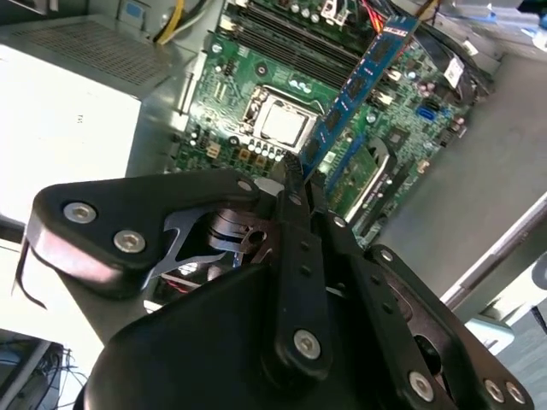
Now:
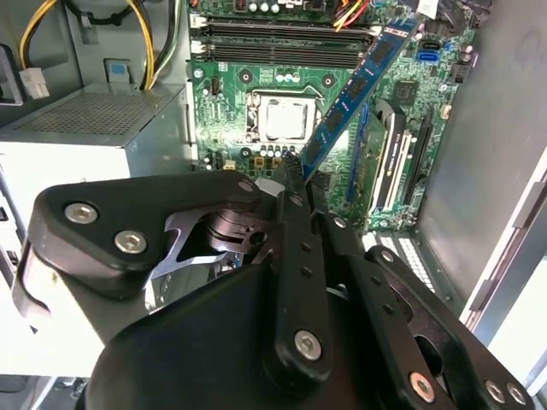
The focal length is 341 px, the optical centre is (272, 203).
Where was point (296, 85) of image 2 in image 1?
[305, 96]
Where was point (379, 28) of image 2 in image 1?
[398, 74]
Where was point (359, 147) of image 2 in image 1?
[341, 172]
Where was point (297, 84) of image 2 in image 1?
[307, 95]
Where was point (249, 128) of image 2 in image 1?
[246, 119]
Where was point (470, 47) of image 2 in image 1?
[462, 119]
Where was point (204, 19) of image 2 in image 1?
[246, 0]
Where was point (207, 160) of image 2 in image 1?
[194, 135]
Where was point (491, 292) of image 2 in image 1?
hidden
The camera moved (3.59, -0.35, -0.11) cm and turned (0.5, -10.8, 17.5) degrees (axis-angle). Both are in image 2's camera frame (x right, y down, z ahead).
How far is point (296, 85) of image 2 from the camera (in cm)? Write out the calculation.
Same point in image 1: (305, 96)
Lens distortion: small
Corrected for the turn = (305, 96) rotated by (-0.5, 10.8, -17.5) degrees = (336, 81)
Disparity in x = 336 − 296 = 40 px
Pixels from centre = 336 − 272 = 64 px
Depth = (focal length × move right − pixels from centre × move ahead) ÷ disparity = (341 × 3.59 − 64 × (-0.11)) ÷ 40 = (1224.19 − (-7.04)) ÷ 40 = 1231.23 ÷ 40 = 30.8 cm
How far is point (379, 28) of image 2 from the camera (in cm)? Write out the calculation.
Same point in image 1: (398, 74)
Lens distortion: small
Corrected for the turn = (398, 74) rotated by (-0.5, 10.8, -17.5) degrees = (426, 23)
Disparity in x = 426 − 379 = 47 px
Pixels from centre = 426 − 272 = 154 px
Depth = (focal length × move right − pixels from centre × move ahead) ÷ disparity = (341 × 3.59 − 154 × (-0.11)) ÷ 47 = (1224.19 − (-16.94)) ÷ 47 = 1241.13 ÷ 47 = 26.4 cm
